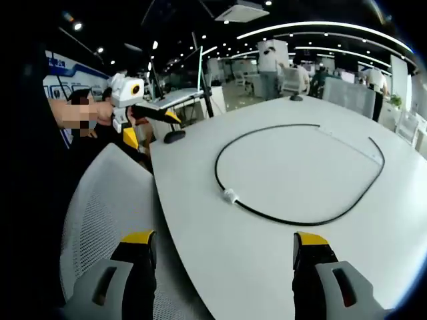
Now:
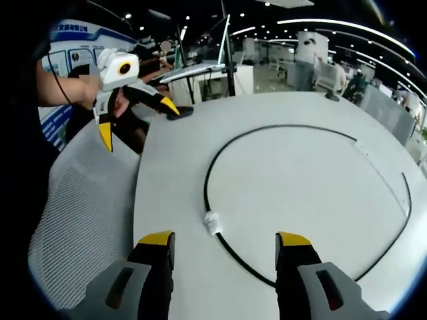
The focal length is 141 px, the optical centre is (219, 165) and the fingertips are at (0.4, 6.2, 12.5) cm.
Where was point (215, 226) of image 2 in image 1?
[233, 196]
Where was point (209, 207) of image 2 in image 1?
[224, 187]
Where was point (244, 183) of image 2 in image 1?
[243, 171]
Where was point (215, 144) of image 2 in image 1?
[212, 152]
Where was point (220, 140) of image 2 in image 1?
[215, 149]
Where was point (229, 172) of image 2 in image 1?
[231, 168]
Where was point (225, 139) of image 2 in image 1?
[219, 148]
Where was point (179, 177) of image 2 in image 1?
[193, 178]
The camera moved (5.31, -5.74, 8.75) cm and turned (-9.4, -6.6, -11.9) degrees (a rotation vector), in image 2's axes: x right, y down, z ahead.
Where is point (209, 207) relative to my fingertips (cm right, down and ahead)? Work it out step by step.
Match in image 1: (224, 187)
Lens distortion: small
Without the rotation = (224, 187) rotated by (9.4, 6.6, 11.9) degrees = (238, 166)
Parallax in y = 166 − 207 = -41 px
Pixels from centre = 166 − 165 = 1 px
Depth = (focal length × move down − pixels from centre × move ahead) ÷ parallax = (141 × (-5.74) − 1 × 8.75) ÷ (-41) = (-809.34 − 8.75) ÷ (-41) = -818.09 ÷ (-41) = 20.0 cm
Right of the camera ≈ -1.6 cm
Down from the camera ≈ 6.0 cm
From the fingertips = (right, down, depth) − fingertips = (-1.6, 6.0, 20.0) − (0.4, 6.2, 12.5) = (-2.0, -0.2, 7.5) cm
Between the fingers? no
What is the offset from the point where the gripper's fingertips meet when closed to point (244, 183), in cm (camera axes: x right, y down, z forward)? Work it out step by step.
Match in image 1: (243, 171)
Lens distortion: small
Without the rotation = (243, 171) rotated by (9.4, 6.6, 11.9) degrees = (261, 154)
Parallax in y = 154 − 183 = -29 px
Pixels from centre = 154 − 165 = -11 px
Depth = (focal length × move down − pixels from centre × move ahead) ÷ parallax = (141 × (-5.74) − (-11) × 8.75) ÷ (-29) = (-809.34 − (-96.25)) ÷ (-29) = -713.09 ÷ (-29) = 24.6 cm
Right of the camera = (x − centre x) × depth ÷ focal length = (244 − 219) × 24.6 ÷ 141 = 4.4 cm
Down from the camera = (y − centre y) × depth ÷ focal length = (183 − 165) × 24.6 ÷ 141 = 3.1 cm
From the fingertips = (right, down, depth) − fingertips = (4.4, 3.1, 24.6) − (0.4, 6.2, 12.5) = (4.0, -3.1, 12.1) cm
Between the fingers? no
